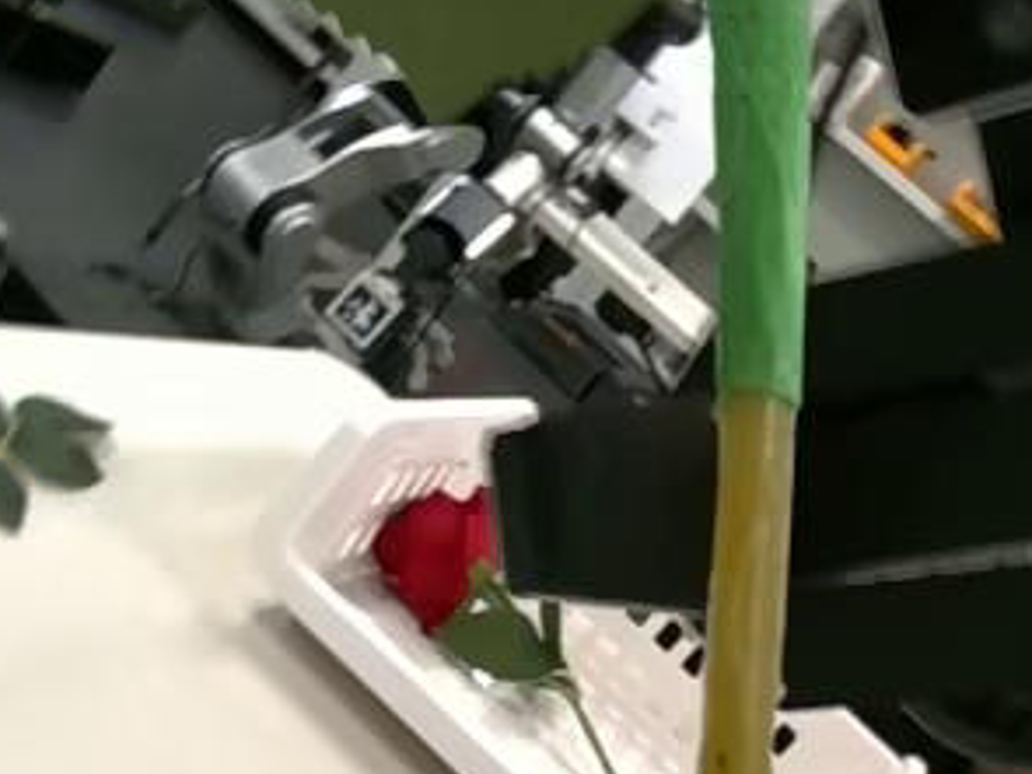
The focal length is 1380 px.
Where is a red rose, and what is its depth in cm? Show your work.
Location: (428, 558)
Endpoints: (401, 508), (470, 578)
Span in pixels = sqrt((470 - 401)^2 + (578 - 508)^2) = 98 px
True span: about 5.7 cm
Depth = focal length * true span / span in pixels = 1380 * 5.7 / 98 = 80.3 cm
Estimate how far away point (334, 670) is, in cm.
72.0
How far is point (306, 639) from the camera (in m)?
0.727
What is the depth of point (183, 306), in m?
2.623
